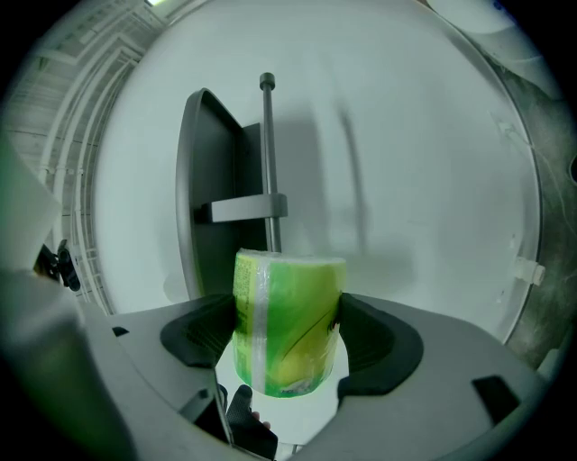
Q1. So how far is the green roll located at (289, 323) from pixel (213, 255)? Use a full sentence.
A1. In the real scene, the green roll located at (289, 323) and pixel (213, 255) are separated by 94 millimeters, point to point.

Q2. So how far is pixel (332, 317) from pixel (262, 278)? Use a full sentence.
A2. In the real scene, pixel (332, 317) and pixel (262, 278) are separated by 49 millimeters, point to point.

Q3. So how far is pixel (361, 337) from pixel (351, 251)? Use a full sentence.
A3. In the real scene, pixel (361, 337) and pixel (351, 251) are separated by 123 millimeters, point to point.

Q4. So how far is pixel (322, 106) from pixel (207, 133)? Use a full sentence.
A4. In the real scene, pixel (322, 106) and pixel (207, 133) are separated by 163 millimeters, point to point.

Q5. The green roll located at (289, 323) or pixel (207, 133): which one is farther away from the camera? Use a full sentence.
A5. From the camera's viewpoint, the farther of the green roll located at (289, 323) and pixel (207, 133) is pixel (207, 133).

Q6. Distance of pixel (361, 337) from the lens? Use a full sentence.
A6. Pixel (361, 337) is at a depth of 53 millimeters.

